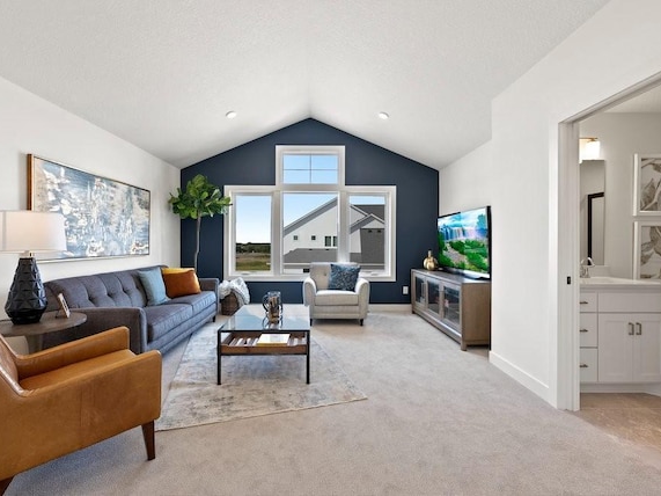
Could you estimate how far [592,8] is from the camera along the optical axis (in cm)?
228

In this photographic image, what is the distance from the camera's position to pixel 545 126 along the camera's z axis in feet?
9.14

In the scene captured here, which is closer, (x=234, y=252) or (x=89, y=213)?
(x=89, y=213)

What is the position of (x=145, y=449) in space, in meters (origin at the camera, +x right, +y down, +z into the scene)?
(-1.00, 1.08, 1.97)

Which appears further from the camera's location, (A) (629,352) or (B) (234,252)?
(B) (234,252)

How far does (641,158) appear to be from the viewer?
134 inches

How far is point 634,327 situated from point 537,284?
74 cm

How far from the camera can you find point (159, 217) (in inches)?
206

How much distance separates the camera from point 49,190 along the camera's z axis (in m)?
3.05

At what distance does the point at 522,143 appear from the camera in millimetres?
3081

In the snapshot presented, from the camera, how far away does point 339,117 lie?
5.54 metres

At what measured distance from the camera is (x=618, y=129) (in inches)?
138

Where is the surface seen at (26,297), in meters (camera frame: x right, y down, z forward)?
(-1.90, 0.31, 2.25)

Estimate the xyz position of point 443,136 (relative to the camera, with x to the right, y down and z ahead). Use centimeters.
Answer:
(146, -144, 487)

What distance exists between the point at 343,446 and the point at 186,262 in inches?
186

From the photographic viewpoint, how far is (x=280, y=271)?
614 centimetres

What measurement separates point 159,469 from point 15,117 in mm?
2762

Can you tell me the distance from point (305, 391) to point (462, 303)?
209cm

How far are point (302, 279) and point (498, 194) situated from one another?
3.42m

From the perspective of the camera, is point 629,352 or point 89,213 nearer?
point 629,352

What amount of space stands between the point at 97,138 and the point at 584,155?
476 cm

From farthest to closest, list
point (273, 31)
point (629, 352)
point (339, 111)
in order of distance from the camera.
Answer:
1. point (339, 111)
2. point (273, 31)
3. point (629, 352)

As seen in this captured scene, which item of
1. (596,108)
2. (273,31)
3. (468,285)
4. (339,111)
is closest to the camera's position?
(596,108)
